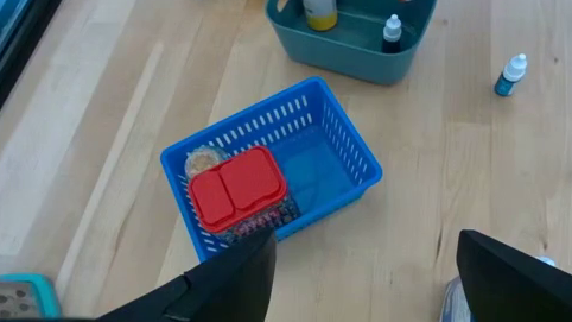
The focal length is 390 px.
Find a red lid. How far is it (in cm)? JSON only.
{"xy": [240, 187], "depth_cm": 27.1}
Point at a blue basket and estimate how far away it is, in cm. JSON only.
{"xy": [298, 122], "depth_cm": 36.6}
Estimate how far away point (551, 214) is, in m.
0.333
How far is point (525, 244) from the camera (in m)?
0.325
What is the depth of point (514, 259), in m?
0.084
